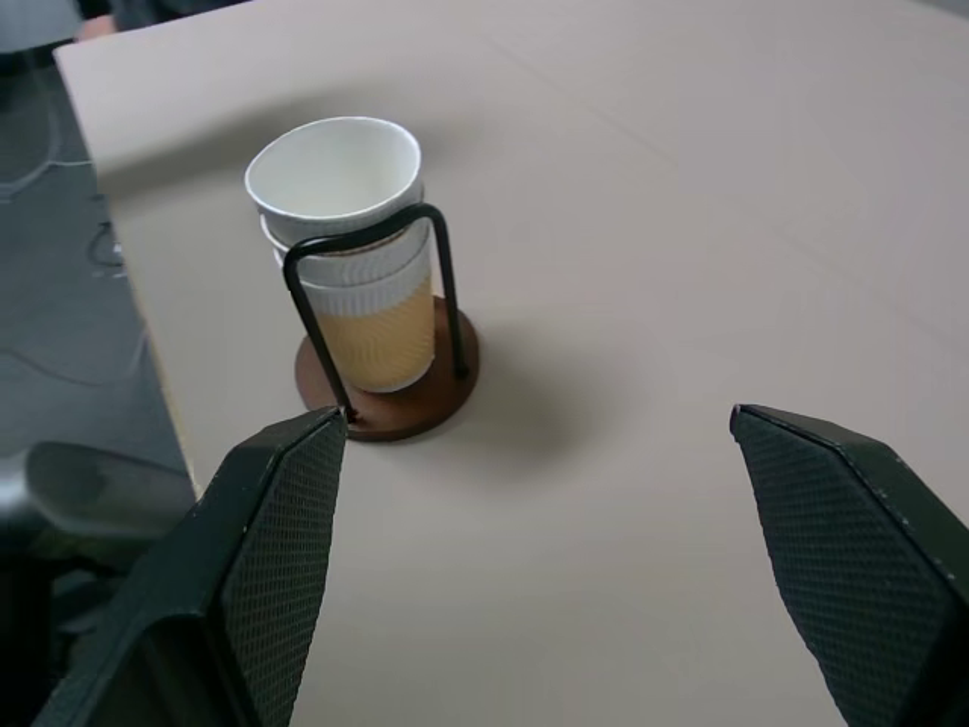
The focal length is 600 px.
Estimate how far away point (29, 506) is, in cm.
40.7
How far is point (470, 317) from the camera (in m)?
0.355
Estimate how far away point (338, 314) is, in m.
0.255
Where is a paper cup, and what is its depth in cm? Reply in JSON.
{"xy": [335, 174], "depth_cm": 26.6}
